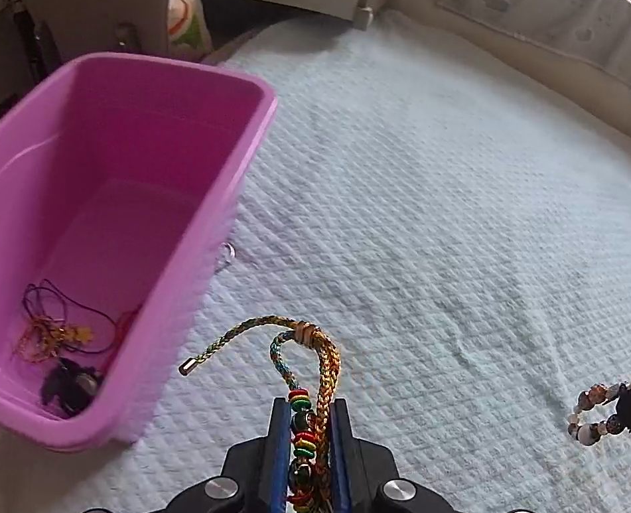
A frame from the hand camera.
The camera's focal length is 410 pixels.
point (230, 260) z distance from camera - 18.6 in
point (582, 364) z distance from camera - 18.4 in
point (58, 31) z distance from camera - 25.9 in
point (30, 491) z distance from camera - 10.7 in
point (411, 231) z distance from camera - 21.2 in
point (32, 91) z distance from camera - 12.6 in
